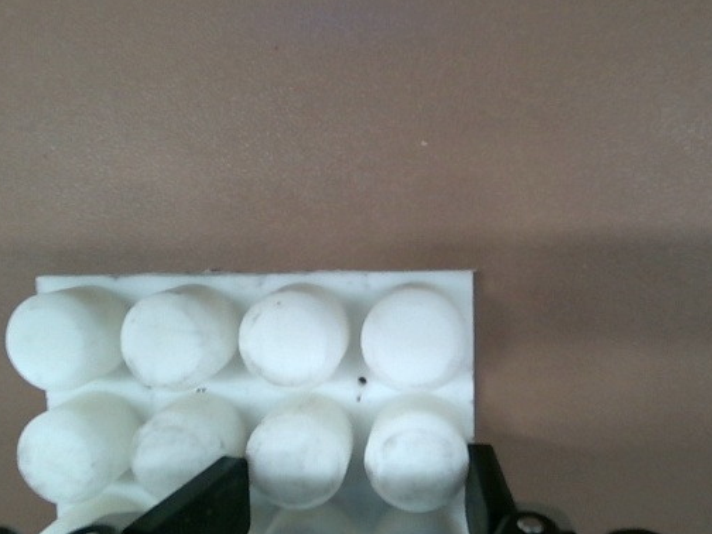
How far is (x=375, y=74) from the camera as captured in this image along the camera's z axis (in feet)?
0.492

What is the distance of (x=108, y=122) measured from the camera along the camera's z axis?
0.162m

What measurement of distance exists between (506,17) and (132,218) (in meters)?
0.120

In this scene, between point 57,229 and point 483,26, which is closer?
point 483,26

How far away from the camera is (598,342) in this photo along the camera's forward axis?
148mm

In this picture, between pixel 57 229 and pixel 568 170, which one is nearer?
pixel 568 170

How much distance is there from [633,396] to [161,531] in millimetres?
123

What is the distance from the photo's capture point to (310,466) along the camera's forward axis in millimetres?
141

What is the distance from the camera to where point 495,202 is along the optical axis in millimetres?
149

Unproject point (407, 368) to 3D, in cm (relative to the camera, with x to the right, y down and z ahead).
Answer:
(1.3, 2.5, 13.5)

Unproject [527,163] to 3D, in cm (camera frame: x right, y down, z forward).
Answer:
(4.7, -2.8, 14.6)

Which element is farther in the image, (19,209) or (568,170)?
(19,209)

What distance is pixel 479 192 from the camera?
0.489ft

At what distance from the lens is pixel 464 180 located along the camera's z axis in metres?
0.149

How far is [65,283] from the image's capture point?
16.2 centimetres

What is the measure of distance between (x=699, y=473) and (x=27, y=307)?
0.619 feet

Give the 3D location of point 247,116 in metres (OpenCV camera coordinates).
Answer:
(-0.030, -0.042, 0.156)

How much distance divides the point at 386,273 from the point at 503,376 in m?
0.045

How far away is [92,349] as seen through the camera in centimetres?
14.9

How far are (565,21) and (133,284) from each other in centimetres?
13.9

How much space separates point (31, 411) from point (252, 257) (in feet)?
0.284
